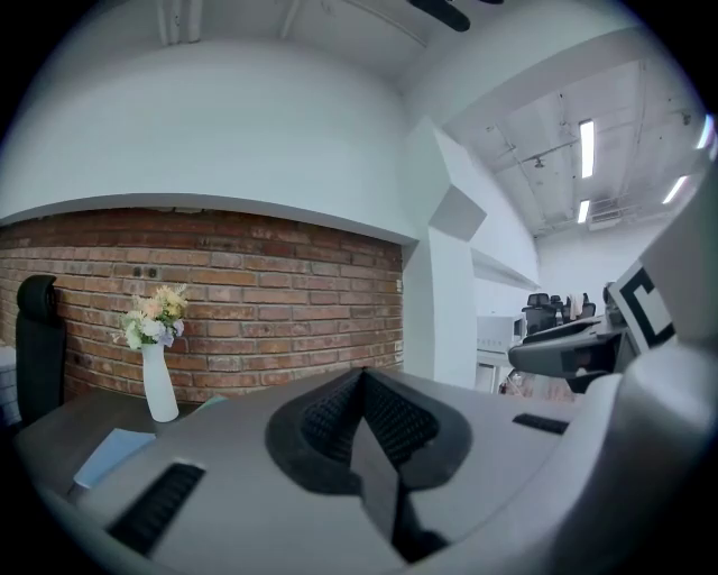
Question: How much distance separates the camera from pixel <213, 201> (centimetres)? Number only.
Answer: 35.5

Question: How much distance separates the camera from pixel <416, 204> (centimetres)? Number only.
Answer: 70.3

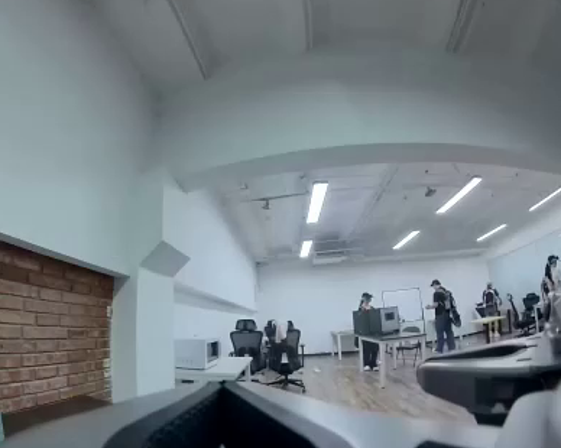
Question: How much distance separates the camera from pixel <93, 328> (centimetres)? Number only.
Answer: 68.9

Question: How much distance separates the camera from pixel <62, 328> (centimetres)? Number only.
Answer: 52.8

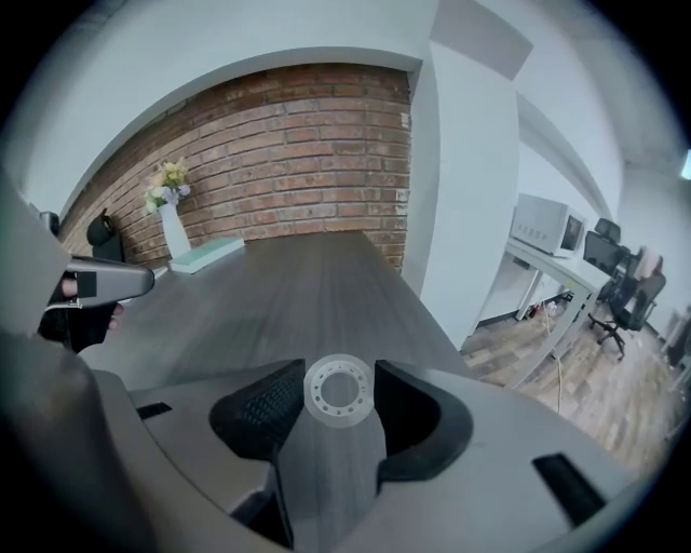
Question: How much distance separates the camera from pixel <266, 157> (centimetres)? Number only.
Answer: 44.7

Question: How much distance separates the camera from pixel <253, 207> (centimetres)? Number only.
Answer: 53.0

